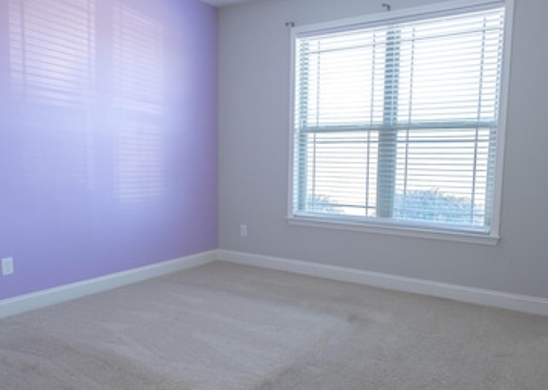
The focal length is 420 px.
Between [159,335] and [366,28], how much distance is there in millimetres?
3009

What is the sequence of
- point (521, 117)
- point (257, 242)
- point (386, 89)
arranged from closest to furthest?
1. point (521, 117)
2. point (386, 89)
3. point (257, 242)

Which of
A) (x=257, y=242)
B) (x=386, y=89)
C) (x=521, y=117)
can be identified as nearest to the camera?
(x=521, y=117)

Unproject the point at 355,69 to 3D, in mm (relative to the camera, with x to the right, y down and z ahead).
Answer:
(750, -1145, 3865)

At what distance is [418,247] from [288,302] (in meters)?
1.20

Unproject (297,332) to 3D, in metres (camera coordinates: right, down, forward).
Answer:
(0.16, 0.91, 2.81)

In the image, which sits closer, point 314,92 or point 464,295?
point 464,295

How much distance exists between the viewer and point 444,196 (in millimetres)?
3480

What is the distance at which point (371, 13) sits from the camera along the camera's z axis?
3.67m

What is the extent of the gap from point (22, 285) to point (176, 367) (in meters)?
1.55

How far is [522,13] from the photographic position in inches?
120

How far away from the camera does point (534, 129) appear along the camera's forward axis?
306 centimetres

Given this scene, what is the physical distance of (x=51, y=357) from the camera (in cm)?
243

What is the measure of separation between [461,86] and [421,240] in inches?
50.8

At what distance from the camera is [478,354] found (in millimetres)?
2506

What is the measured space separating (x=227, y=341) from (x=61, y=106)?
2156 millimetres

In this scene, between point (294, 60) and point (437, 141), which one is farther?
point (294, 60)

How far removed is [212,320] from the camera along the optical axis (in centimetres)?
299

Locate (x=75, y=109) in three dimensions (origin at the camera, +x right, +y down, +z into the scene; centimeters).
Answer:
(-155, -67, 333)

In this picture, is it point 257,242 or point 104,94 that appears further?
point 257,242

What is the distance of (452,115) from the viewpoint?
340cm

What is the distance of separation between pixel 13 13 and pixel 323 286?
10.4 feet

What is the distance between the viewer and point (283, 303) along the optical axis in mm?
3352
